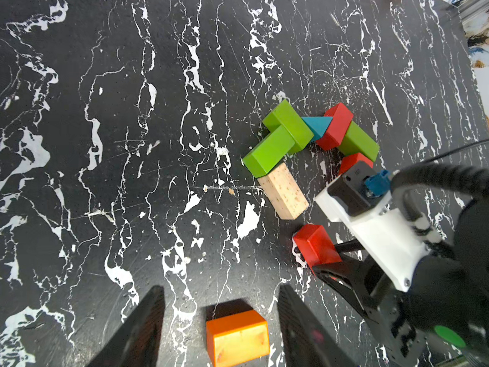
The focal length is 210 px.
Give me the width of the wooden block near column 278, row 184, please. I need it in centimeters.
3.7 centimeters
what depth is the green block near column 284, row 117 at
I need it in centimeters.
26.5 centimeters
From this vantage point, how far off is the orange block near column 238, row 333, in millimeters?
203 millimeters
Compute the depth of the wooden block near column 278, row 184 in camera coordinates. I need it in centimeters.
24.7 centimeters
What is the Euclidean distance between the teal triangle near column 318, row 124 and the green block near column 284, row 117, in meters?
0.052 meters
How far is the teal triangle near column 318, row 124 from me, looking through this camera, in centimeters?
28.0 centimeters
